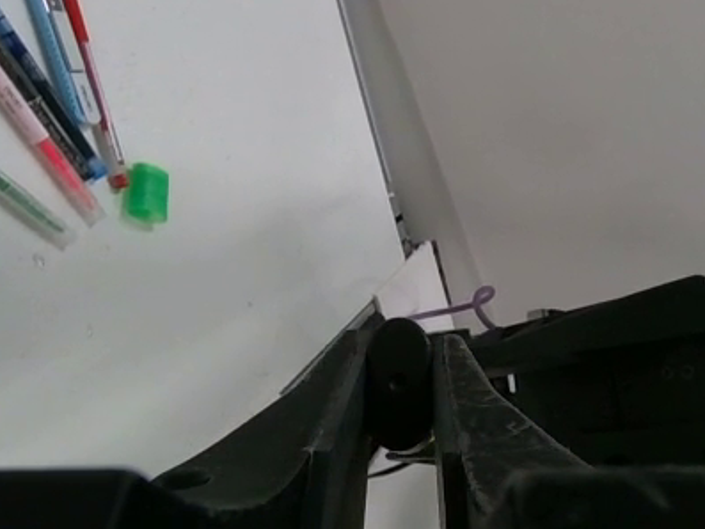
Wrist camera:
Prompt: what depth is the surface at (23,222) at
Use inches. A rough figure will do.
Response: 14 in.

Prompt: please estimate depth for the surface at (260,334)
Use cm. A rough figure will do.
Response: 54 cm.

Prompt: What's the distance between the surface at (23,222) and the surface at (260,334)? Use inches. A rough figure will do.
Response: 8 in.

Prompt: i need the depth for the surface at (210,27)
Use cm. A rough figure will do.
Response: 54 cm.

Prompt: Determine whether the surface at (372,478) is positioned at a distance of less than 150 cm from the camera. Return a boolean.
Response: True

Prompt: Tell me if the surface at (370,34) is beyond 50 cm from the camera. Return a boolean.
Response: True

